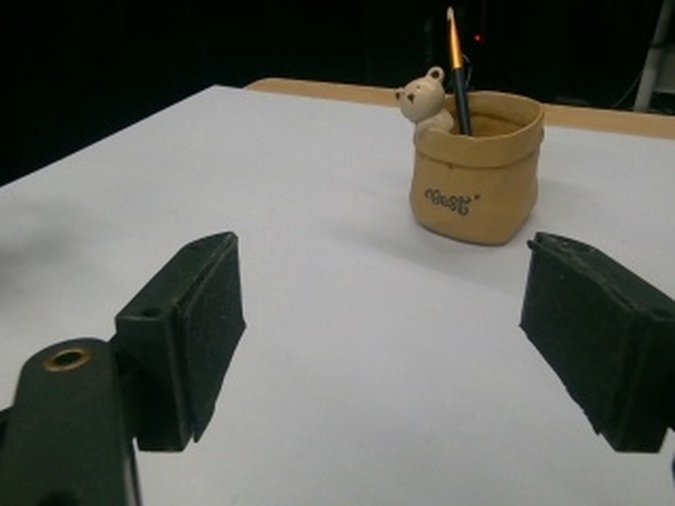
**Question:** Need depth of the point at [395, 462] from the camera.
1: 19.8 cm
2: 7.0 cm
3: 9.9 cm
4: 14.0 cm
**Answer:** 1

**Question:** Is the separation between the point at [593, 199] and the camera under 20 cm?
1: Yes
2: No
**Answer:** 2

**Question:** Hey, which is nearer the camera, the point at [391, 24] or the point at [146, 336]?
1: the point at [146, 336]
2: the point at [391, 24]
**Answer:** 1

